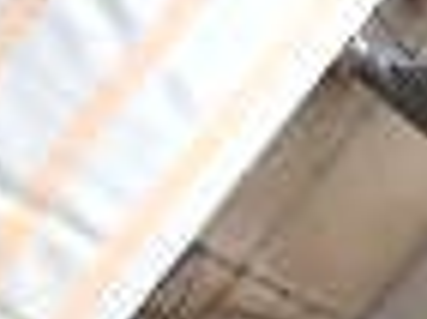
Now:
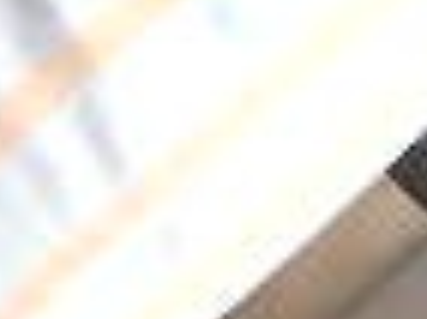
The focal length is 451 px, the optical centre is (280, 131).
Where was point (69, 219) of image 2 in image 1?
[93, 73]
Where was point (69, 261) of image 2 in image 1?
[97, 115]
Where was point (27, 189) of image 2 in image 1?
[56, 47]
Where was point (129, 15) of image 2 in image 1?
out of view
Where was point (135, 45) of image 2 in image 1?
out of view
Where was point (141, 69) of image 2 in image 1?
out of view
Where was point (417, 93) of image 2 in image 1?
out of view
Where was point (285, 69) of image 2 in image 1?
out of view
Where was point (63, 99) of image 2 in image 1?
out of view
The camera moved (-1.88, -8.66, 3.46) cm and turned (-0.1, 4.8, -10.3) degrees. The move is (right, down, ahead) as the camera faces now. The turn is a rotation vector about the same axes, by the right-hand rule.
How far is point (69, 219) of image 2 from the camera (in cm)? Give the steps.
Same point in image 1: (93, 73)
Lens distortion: too large to triangulate
Estimated depth ≈ 18.1 cm
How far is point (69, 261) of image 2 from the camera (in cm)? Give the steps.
Same point in image 1: (97, 115)
Lens distortion: too large to triangulate
Estimated depth ≈ 18.9 cm
